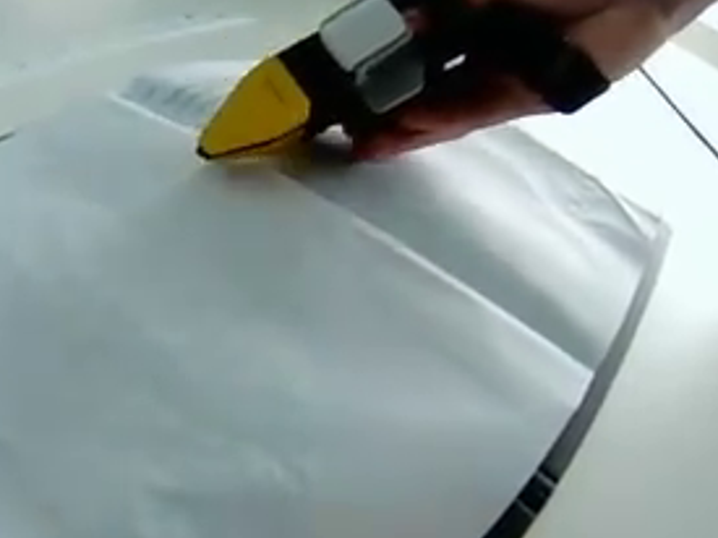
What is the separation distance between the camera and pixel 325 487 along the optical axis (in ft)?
0.450

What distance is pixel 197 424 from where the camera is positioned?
0.144 m

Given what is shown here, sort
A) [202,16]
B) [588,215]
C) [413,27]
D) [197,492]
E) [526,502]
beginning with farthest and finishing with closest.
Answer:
[202,16]
[588,215]
[413,27]
[526,502]
[197,492]

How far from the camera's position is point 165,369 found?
157 mm

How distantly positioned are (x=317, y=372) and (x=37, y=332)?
9.3 centimetres

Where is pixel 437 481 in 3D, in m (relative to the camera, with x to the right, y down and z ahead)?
(0.024, 0.057, 0.145)

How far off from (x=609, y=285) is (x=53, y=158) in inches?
10.75

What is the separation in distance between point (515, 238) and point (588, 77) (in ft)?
0.276

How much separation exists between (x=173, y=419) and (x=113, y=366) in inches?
1.10

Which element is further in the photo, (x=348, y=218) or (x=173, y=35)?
(x=173, y=35)

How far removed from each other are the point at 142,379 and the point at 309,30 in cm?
45.8

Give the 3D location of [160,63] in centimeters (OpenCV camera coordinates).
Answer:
(-14.3, -16.3, 38.7)

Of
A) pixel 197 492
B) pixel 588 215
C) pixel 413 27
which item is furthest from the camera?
pixel 588 215

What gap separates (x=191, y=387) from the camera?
6.03 inches

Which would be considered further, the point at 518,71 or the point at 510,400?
the point at 518,71

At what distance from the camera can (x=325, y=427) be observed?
0.497ft

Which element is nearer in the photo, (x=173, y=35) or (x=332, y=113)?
(x=332, y=113)

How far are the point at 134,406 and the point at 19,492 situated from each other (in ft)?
0.138

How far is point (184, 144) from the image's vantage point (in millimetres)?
259

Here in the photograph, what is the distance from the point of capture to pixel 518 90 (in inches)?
9.52

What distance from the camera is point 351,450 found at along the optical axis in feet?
0.483

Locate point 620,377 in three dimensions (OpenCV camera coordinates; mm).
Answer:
(108, 39, 202)

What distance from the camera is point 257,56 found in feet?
1.387
